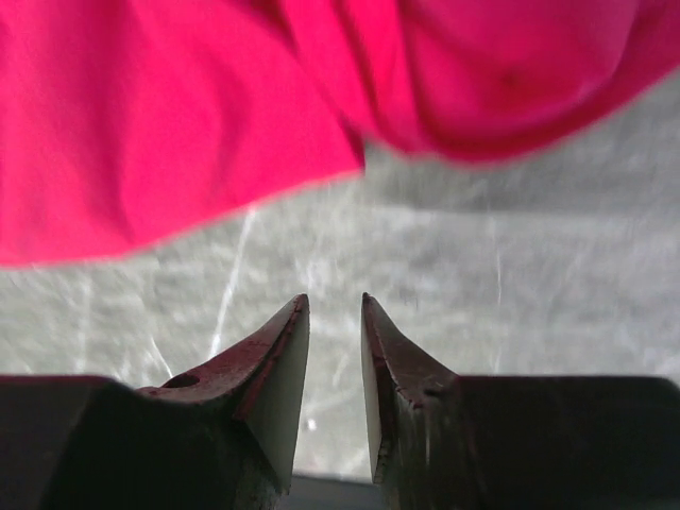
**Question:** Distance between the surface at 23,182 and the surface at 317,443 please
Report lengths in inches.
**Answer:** My estimate is 9.7 inches.

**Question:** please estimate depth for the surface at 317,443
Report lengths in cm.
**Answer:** It's about 30.8 centimetres away.

